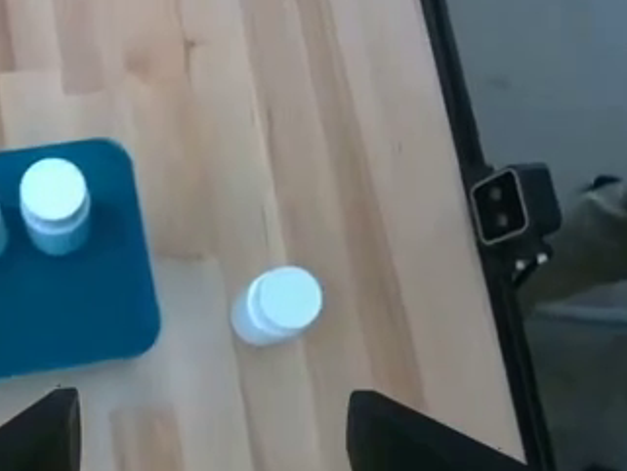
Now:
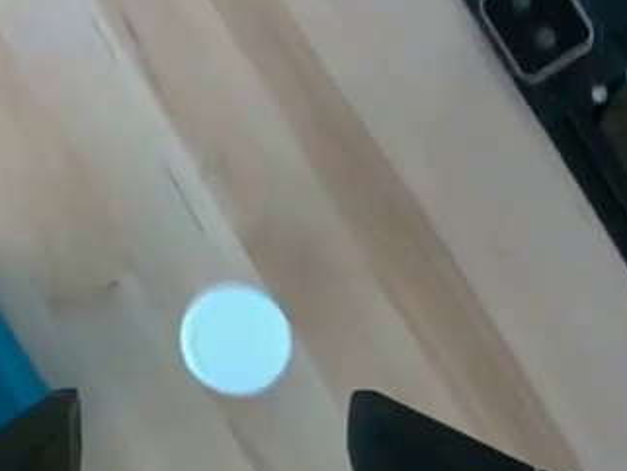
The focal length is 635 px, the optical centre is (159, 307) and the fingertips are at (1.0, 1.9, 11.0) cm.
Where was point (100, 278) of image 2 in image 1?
[192, 249]
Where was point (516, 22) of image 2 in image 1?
[488, 206]
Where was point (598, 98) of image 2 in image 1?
[519, 267]
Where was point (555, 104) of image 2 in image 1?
[496, 266]
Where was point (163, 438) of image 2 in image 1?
[192, 362]
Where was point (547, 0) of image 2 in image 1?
[509, 199]
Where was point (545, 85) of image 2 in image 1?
[493, 249]
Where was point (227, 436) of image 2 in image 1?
[234, 376]
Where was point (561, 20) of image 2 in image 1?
[513, 213]
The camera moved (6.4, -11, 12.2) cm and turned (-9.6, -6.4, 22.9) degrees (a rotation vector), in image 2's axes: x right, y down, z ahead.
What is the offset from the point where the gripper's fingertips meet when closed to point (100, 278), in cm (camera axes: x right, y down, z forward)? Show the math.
In image 1: (192, 249)
Lens distortion: small
Without the rotation = (192, 249) rotated by (9.6, 6.4, -22.9) degrees = (216, 117)
Disparity in y = 117 − 278 = -161 px
Pixels from centre = 117 − 307 = -190 px
Depth = (focal length × move down − pixels from centre × move ahead) ÷ disparity = (635 × (-11) − (-190) × 12.2) ÷ (-161) = (-6985 − (-2318)) ÷ (-161) = -4667 ÷ (-161) = 29.0 cm
Right of the camera = (x − centre x) × depth ÷ focal length = (100 − 159) × 29.0 ÷ 635 = -2.7 cm
Down from the camera = (y − centre y) × depth ÷ focal length = (278 − 307) × 29.0 ÷ 635 = -1.3 cm
Offset = (right, down, depth) − fingertips = (-2.7, -1.3, 29.0) − (1.0, 1.9, 11.0) = (-3.7, -3.2, 18.0) cm
Would closing now pinch that exact spot? no
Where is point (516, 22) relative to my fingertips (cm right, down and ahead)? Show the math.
In image 1: (488, 206)
Lens distortion: small
Without the rotation = (488, 206) rotated by (9.6, 6.4, -22.9) degrees = (508, -69)
Disparity in y = -69 − 22 = -91 px
Pixels from centre = -69 − 307 = -376 px
Depth = (focal length × move down − pixels from centre × move ahead) ÷ disparity = (635 × (-11) − (-376) × 12.2) ÷ (-91) = (-6985 − (-4587.2)) ÷ (-91) = -2397.8 ÷ (-91) = 26.3 cm
Right of the camera ≈ 15.0 cm
Down from the camera ≈ -12.0 cm
Offset = (right, down, depth) − fingertips = (15.0, -12.0, 26.3) − (1.0, 1.9, 11.0) = (14.0, -13.9, 15.3) cm
Would closing now pinch that exact spot? no
